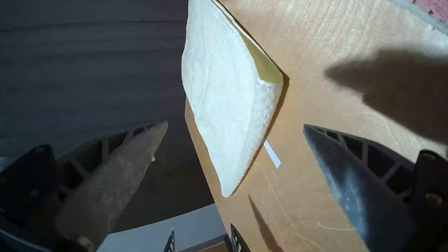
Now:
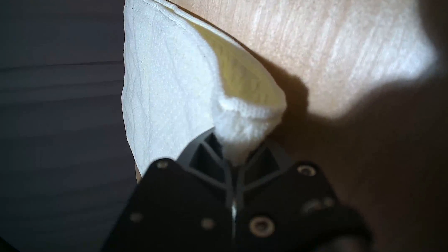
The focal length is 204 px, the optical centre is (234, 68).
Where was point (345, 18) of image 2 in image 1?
[299, 58]
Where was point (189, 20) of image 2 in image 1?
[242, 32]
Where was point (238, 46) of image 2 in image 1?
[263, 53]
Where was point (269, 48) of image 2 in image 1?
[275, 58]
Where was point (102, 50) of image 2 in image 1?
[156, 11]
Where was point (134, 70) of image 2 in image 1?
[197, 42]
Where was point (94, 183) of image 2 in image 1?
[140, 119]
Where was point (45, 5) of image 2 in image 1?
out of view
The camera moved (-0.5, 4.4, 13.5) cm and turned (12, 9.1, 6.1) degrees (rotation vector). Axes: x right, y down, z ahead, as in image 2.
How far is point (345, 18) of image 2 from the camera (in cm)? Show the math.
In image 1: (299, 58)
Lens distortion: small
Corrected for the turn = (299, 58) rotated by (-12, -9.1, -6.1) degrees = (266, 96)
Disparity in x = 266 − 345 = -79 px
Pixels from centre = 266 − 234 = 32 px
Depth = (focal length × move right − pixels from centre × move ahead) ÷ disparity = (204 × (-0.5) − 32 × 13.5) ÷ (-79) = (-102 − 432) ÷ (-79) = -534 ÷ (-79) = 6.8 cm
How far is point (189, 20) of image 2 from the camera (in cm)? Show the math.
In image 1: (242, 32)
Lens distortion: small
Corrected for the turn = (242, 32) rotated by (-12, -9.1, -6.1) degrees = (208, 76)
Disparity in y = 76 − 20 = 56 px
Pixels from centre = 76 − 68 = 8 px
Depth = (focal length × move down − pixels from centre × move ahead) ÷ disparity = (204 × 4.4 − 8 × 13.5) ÷ 56 = (897.6 − 108) ÷ 56 = 789.6 ÷ 56 = 14.1 cm
